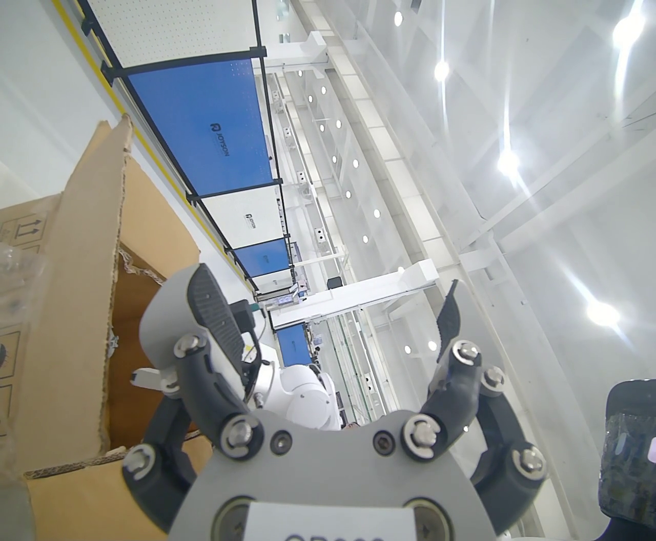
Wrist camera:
Depth check: which is nearer the camera, point [503, 63] or point [453, 124]? Answer: point [503, 63]
Estimate how far from the lens point [248, 47] is. Use feet. Answer: approximately 5.8 ft
Could you check which is nearer to the camera, point [144, 100] or point [111, 29]? Answer: point [111, 29]
Distance from point [144, 100] to point [248, 47], in feet? Answer: approximately 3.1 ft
I'd like to know which is nearer the camera: point [588, 169] or point [531, 318]. Answer: point [588, 169]
Find the distance between point [111, 29] and point [588, 169]. Use feet. Answer: approximately 27.1 ft
